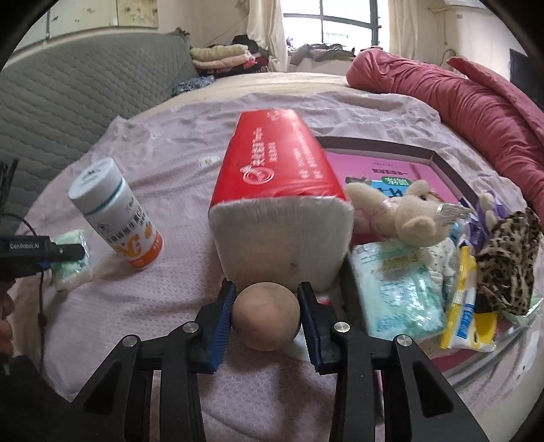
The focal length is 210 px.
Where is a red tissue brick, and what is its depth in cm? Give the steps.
Location: (279, 204)
Opposite edges: (211, 199), (348, 201)
Size in pixels = √((348 - 211)² + (201 - 199)²) = 137 px
Real size ≈ 6.7 cm
Distance from the camera = focal length · real size / size in pixels = 210 · 6.7 / 137 = 10.3 cm
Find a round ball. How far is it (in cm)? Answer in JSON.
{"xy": [266, 316], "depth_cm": 9.5}
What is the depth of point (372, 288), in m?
0.110
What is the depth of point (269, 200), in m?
0.095
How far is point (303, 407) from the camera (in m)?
0.094
